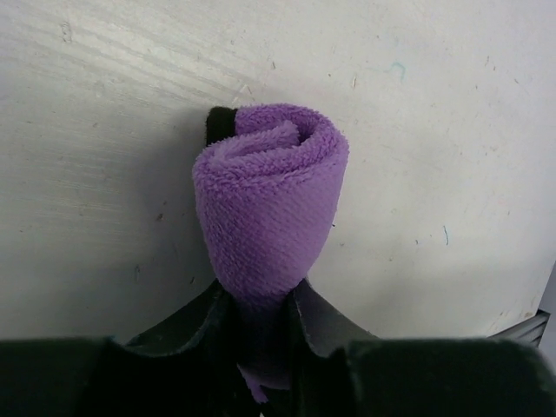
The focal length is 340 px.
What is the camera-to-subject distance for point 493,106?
269mm

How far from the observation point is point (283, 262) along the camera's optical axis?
10.3cm

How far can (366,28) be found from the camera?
164mm

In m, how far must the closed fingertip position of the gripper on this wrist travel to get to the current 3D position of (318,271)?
0.051

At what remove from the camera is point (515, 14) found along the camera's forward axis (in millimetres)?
251

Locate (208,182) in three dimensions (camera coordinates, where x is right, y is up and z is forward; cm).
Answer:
(-2.0, 0.8, 9.0)

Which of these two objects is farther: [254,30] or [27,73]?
[254,30]

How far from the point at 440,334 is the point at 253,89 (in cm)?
31.0

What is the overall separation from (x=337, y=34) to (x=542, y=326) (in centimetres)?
71.1

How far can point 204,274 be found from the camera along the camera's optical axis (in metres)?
0.144

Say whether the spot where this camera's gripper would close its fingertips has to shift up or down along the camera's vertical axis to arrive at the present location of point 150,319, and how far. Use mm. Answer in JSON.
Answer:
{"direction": "down", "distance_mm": 19}

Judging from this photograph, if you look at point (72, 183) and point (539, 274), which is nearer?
point (72, 183)

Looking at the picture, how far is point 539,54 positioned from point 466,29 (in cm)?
13.6

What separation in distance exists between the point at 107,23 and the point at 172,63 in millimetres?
21

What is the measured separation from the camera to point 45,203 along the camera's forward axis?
102 mm

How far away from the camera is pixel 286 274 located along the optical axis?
106 mm

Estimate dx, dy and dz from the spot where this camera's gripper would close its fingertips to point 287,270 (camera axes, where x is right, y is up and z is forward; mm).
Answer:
(9, 6, -43)

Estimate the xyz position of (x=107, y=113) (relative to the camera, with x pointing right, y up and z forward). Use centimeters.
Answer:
(-5.6, 3.1, 10.6)

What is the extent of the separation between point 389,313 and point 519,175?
224mm

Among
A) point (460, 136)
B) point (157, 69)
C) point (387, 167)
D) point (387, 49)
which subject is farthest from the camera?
point (460, 136)

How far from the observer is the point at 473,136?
0.263m

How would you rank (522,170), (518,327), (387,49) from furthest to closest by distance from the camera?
(518,327), (522,170), (387,49)

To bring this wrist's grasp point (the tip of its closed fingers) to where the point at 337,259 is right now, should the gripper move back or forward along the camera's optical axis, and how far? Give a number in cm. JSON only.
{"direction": "forward", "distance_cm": 5.0}

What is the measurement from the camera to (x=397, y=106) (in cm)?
19.4

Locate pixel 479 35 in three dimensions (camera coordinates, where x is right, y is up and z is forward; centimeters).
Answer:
(13.3, 12.0, 22.8)

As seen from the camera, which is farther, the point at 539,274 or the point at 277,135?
the point at 539,274
